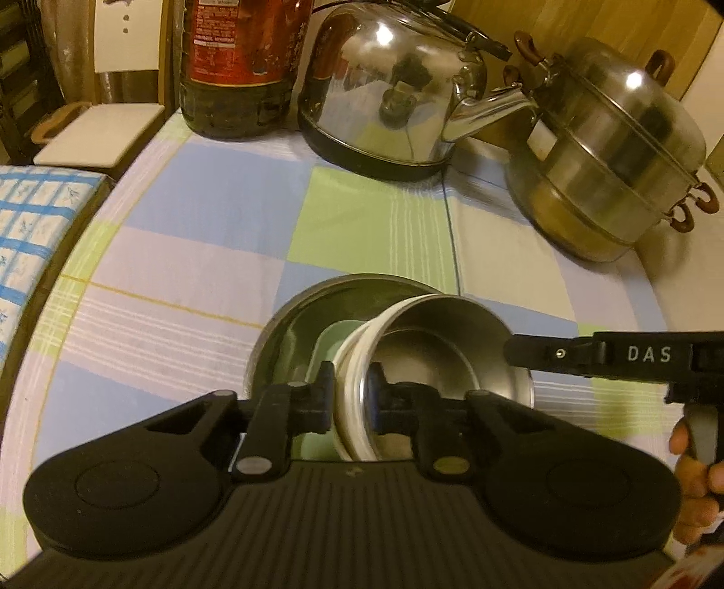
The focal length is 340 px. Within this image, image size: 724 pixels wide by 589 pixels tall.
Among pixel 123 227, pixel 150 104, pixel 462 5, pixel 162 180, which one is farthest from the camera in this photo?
pixel 150 104

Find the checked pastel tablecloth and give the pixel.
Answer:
(217, 212)

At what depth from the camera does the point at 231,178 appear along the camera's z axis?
0.348m

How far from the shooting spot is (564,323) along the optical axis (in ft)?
1.146

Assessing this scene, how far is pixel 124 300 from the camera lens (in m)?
0.240

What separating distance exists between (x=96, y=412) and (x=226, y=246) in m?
0.188

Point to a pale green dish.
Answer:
(332, 344)

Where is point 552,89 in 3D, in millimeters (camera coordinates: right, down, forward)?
(257, -256, 329)

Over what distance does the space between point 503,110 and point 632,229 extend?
25.9 centimetres

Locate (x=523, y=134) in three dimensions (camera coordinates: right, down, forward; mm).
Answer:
(247, -223, 415)

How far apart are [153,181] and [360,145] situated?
0.805 feet

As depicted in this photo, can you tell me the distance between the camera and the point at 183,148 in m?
0.358

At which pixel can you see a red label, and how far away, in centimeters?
(239, 68), 30.5 centimeters

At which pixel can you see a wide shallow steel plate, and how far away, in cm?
(289,326), 23.8 cm

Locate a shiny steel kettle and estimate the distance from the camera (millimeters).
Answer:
(393,86), 323 millimeters

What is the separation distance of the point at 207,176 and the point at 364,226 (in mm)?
186

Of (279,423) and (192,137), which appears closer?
(279,423)

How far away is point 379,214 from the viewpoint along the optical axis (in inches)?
14.69

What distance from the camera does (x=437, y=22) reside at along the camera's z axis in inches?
11.63

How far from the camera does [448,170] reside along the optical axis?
0.458 metres

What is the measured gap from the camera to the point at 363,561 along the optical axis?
0.037 metres

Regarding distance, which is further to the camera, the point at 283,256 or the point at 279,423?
the point at 283,256

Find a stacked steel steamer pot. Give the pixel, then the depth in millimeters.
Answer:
[615, 150], 289 millimeters
